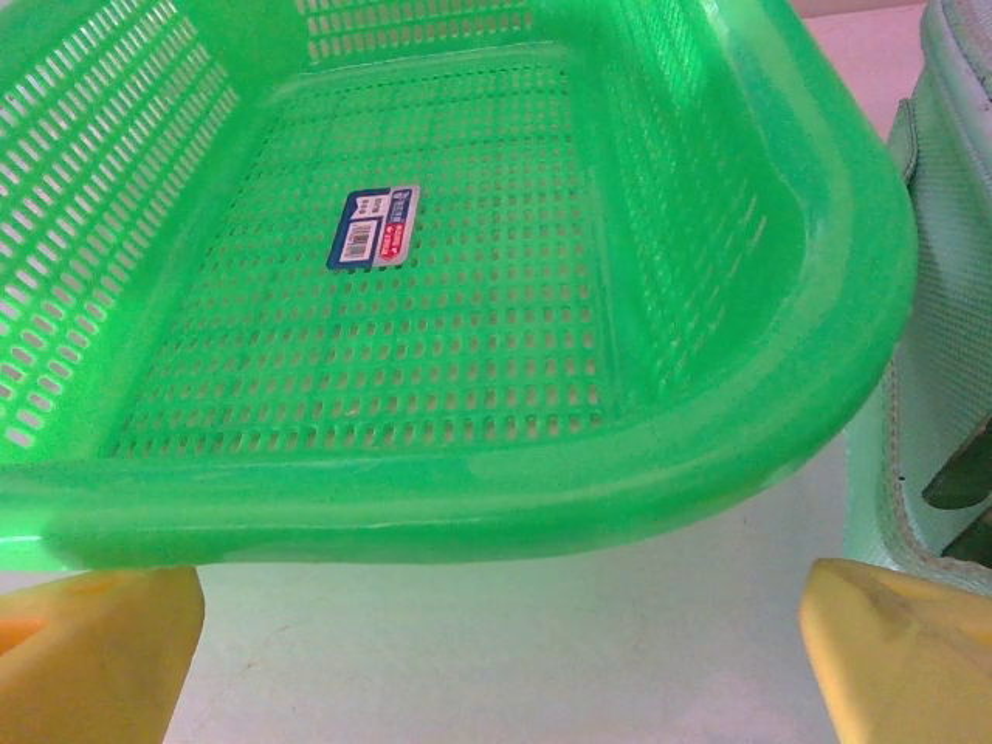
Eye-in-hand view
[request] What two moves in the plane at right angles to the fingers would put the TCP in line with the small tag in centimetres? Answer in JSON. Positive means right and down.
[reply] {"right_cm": -5.5, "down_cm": -0.6}
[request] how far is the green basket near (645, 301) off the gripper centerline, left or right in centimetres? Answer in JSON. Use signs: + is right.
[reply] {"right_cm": 4.9}
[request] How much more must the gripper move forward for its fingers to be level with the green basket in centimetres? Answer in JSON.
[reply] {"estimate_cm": 12.5}
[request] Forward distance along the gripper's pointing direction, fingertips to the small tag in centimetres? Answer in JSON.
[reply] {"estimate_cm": 19.5}
